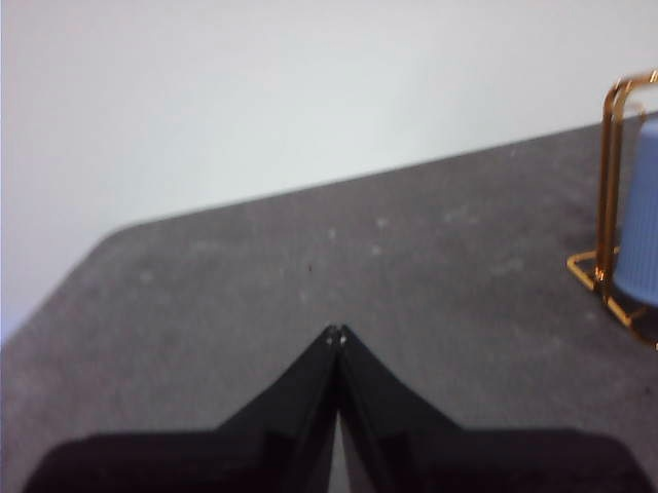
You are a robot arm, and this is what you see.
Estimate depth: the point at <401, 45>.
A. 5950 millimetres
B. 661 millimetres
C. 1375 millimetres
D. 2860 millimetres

B

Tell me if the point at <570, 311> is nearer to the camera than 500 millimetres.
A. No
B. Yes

B

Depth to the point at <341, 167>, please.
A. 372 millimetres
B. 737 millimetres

B

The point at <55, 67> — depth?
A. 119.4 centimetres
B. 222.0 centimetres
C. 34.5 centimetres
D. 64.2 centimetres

D

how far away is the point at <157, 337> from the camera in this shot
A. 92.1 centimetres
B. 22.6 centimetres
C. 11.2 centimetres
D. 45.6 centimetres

D

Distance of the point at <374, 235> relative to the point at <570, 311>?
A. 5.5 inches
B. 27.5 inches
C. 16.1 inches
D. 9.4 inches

D

